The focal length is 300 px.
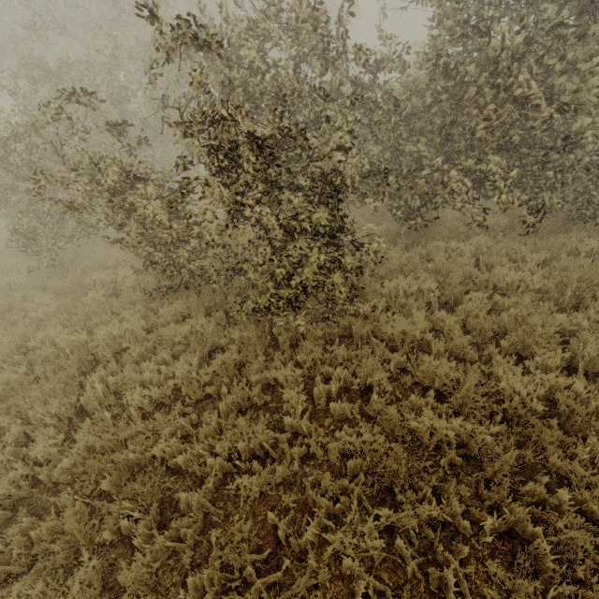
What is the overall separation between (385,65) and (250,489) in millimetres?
7149

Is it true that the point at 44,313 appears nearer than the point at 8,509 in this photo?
No

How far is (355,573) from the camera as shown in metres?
2.91

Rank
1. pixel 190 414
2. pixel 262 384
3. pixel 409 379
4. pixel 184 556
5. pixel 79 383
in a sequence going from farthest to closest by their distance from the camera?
pixel 79 383, pixel 262 384, pixel 409 379, pixel 190 414, pixel 184 556

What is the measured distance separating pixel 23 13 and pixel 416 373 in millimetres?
17022

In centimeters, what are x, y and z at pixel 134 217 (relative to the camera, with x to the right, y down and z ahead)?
(-241, -120, 437)

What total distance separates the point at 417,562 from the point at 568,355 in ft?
11.4

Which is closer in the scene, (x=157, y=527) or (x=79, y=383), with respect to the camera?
(x=157, y=527)

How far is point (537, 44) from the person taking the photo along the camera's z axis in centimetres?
474

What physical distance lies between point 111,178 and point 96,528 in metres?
4.18

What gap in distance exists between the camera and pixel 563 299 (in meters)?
5.60

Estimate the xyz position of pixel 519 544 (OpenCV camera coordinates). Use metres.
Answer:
(2.21, 2.45, 3.00)

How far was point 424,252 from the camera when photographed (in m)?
7.25

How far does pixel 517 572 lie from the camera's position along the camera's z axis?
2846mm

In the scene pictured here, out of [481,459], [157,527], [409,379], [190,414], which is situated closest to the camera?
[157,527]

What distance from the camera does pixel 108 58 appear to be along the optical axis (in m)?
9.02

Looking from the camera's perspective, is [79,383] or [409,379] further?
[79,383]

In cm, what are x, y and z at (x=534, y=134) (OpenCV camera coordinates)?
(391, -275, 498)

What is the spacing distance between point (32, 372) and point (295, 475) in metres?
5.37

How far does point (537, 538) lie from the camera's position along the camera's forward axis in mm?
2803

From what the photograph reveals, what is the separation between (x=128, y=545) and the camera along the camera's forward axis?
11.0ft

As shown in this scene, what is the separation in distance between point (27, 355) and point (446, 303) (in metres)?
8.34

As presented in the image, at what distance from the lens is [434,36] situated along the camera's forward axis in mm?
5238
